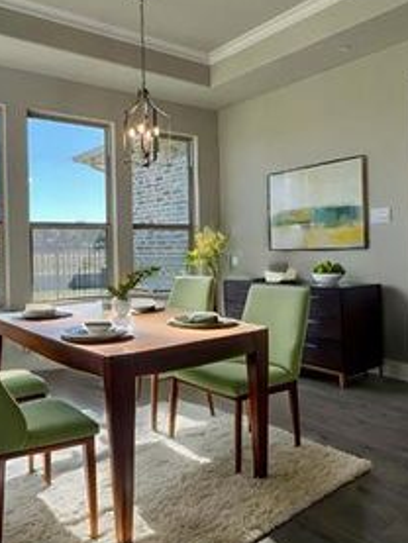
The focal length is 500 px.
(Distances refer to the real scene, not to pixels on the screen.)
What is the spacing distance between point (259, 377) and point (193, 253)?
299 cm

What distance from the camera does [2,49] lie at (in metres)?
4.02

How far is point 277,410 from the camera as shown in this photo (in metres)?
3.48

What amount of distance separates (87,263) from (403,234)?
9.67ft

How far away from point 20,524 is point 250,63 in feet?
13.3

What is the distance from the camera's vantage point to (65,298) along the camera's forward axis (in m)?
4.85

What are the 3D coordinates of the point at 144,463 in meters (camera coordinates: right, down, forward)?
(-0.31, 0.99, 2.64)

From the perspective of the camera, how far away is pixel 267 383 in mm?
2440

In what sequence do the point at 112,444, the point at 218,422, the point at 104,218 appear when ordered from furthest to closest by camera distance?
the point at 104,218
the point at 218,422
the point at 112,444

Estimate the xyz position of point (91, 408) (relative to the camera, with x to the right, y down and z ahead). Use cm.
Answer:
(-79, 96, 358)

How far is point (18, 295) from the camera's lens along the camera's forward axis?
4521 millimetres

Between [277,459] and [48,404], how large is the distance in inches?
48.1

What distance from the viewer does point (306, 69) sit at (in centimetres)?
459

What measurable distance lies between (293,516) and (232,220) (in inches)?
156

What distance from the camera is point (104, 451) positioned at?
277 cm

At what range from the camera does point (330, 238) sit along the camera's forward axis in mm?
4679

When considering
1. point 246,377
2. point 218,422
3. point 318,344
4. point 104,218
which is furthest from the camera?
point 104,218

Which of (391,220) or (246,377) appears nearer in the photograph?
(246,377)

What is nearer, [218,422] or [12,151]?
[218,422]

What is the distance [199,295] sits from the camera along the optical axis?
11.5ft

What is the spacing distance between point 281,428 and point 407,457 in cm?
74

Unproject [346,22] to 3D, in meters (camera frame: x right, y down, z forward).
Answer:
(1.07, -1.88, 3.70)
